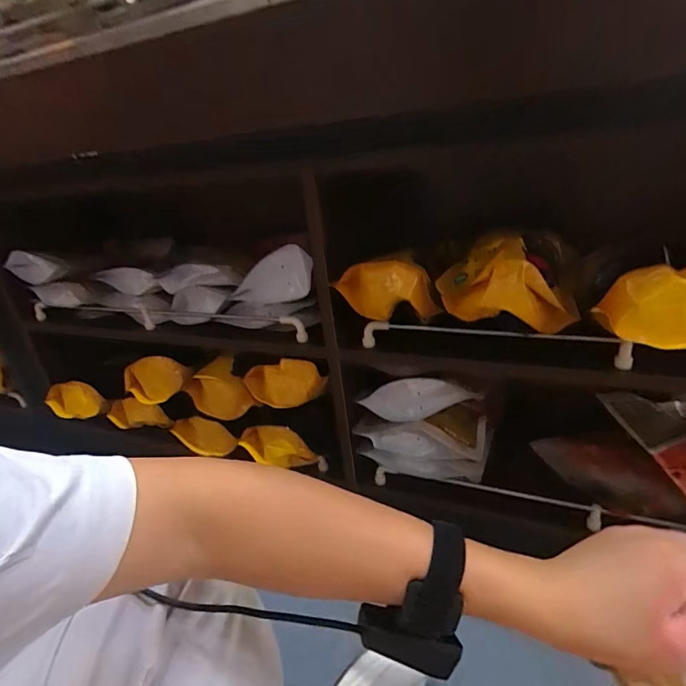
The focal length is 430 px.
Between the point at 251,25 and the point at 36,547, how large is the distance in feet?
1.311

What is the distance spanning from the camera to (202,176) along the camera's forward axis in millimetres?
509

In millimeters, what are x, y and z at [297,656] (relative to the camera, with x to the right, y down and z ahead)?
(-55, 378, 522)

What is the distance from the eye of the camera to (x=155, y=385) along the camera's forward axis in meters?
0.671

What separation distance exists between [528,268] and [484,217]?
25.5 centimetres

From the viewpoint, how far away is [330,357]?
1.745 ft

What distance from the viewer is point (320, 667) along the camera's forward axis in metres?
0.515

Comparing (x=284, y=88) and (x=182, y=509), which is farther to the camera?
(x=284, y=88)

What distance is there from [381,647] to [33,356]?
2.707 ft

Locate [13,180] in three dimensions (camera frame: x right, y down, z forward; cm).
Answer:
(-48.3, -23.8, 63.6)

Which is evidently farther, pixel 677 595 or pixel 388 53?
pixel 388 53

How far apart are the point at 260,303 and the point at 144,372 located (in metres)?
0.233

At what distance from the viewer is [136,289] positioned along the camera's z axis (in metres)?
0.669

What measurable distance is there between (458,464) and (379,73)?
47.1 cm

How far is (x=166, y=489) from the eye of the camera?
266mm

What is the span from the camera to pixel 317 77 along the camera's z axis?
52.7 centimetres

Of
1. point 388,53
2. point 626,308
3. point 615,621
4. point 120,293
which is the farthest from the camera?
point 120,293

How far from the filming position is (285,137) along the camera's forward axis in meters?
0.414

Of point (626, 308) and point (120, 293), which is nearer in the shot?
point (626, 308)

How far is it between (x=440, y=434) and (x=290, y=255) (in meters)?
0.287

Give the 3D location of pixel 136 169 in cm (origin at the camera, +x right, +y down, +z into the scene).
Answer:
(-24.6, -20.6, 51.4)

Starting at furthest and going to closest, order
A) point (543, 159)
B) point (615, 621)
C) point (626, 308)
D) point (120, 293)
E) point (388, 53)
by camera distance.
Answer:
point (120, 293)
point (543, 159)
point (388, 53)
point (626, 308)
point (615, 621)

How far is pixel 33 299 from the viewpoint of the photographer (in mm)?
748
